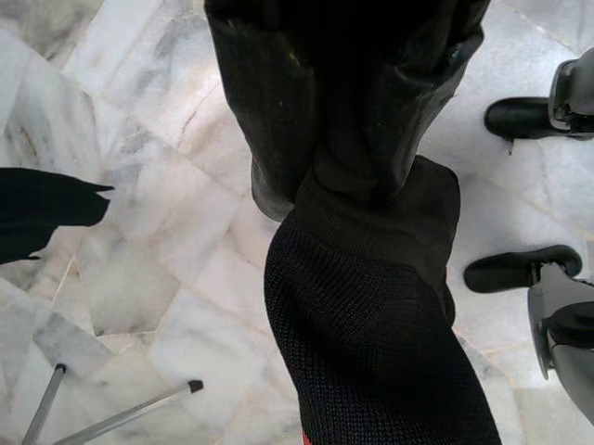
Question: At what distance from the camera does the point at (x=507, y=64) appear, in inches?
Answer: 24.2 inches

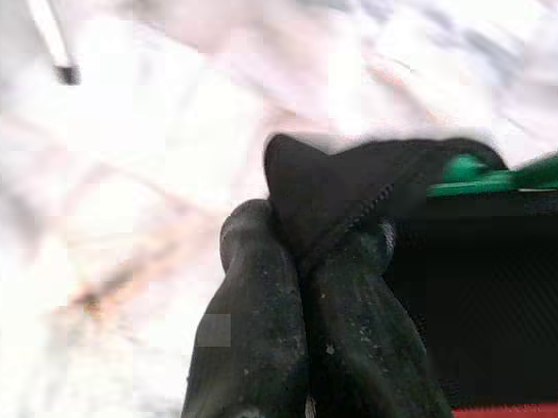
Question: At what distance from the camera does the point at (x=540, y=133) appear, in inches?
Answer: 31.0 inches

